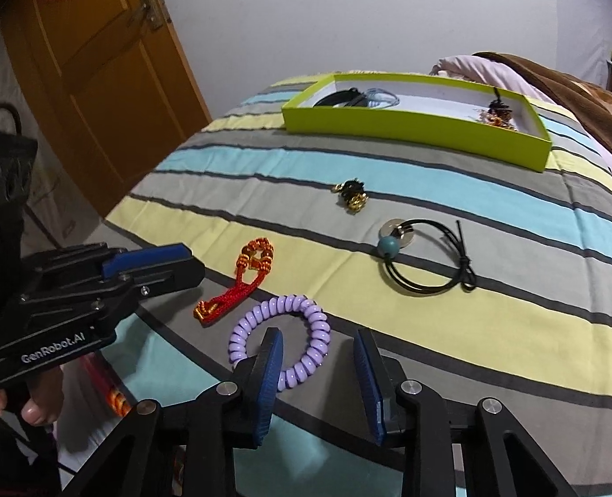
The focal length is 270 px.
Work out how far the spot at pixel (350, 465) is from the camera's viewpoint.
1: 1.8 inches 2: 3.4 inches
2
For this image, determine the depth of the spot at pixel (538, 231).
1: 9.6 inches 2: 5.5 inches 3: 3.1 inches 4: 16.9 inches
2
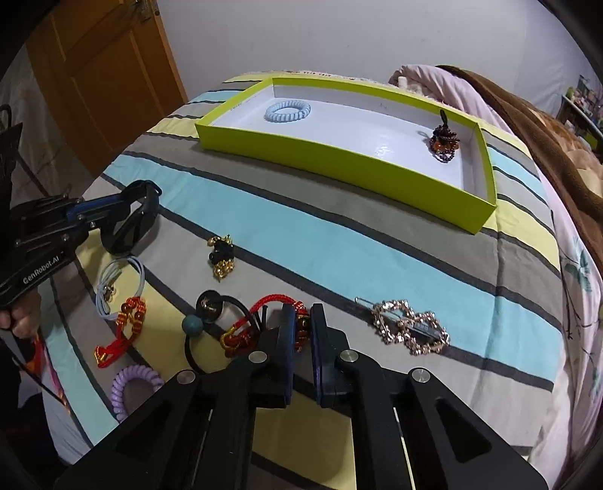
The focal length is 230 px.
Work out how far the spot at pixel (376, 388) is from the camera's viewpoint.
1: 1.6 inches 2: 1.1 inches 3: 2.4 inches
3
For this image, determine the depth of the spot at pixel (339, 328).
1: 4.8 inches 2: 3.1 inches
1
